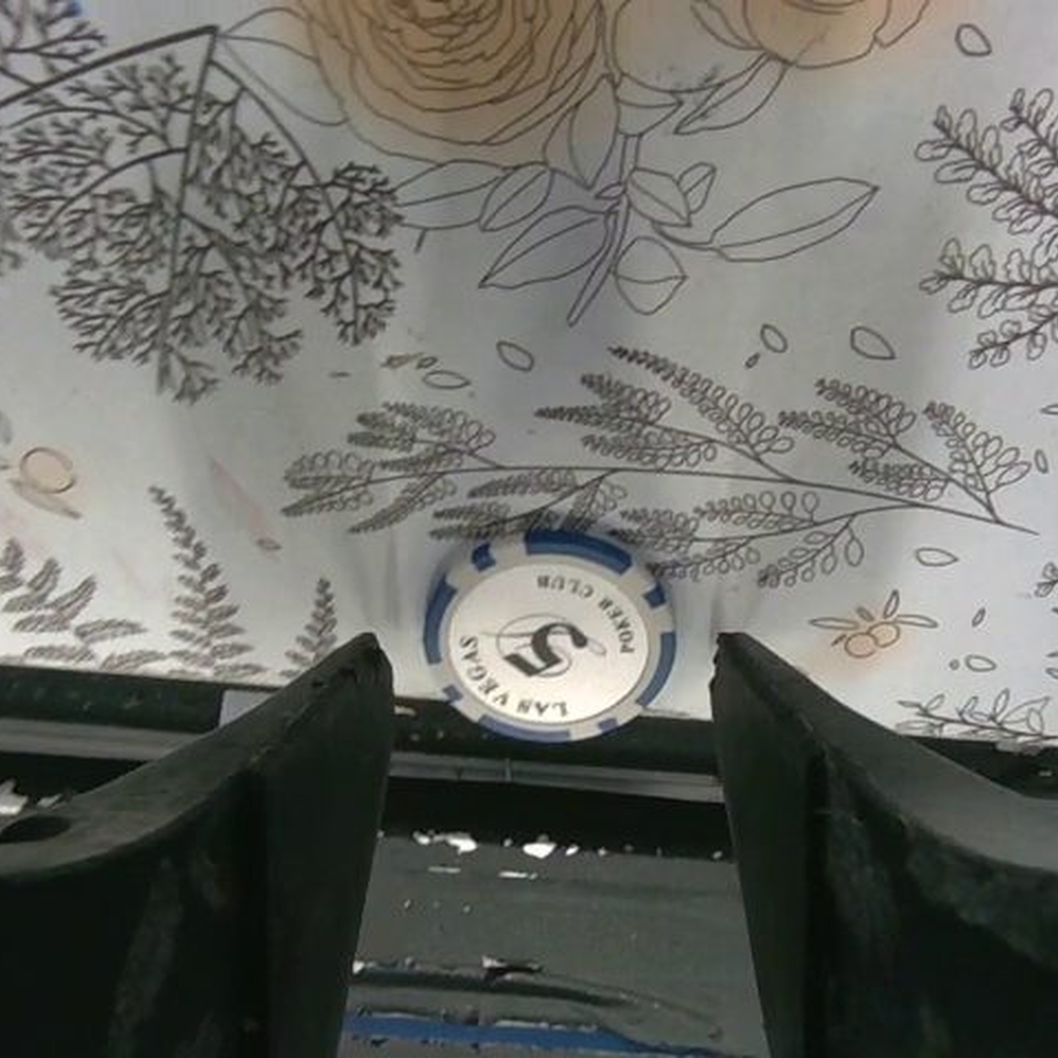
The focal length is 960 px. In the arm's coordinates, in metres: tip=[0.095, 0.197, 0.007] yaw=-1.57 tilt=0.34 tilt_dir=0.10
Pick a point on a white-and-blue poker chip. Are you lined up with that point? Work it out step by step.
White-and-blue poker chip: pixel (552, 640)
Going straight down, the gripper lands at: (554, 637)
Gap right in the image ≈ 0.000 m
Gap up in the image ≈ -0.001 m
Image right, in the arm's axes = (cos(yaw), sin(yaw)) = (cos(-1.57), sin(-1.57)) = (0.001, -1.000)
Image up, in the arm's axes = (-sin(yaw), cos(yaw)) = (1.000, 0.001)
Move = gap right * image right + gap up * image up = 0.000 * (0.001, -1.000) + (-0.001) * (1.000, 0.001) = (-0.001, 0.000) m
New position = tip + move = (0.095, 0.197) + (-0.001, 0.000) = (0.094, 0.197) m
Distance to move = sqrt((-0.001)^2 + 0.000^2) = 0.001 m
Lined up (within 0.02 m)? 0.001 < 0.02, so yes
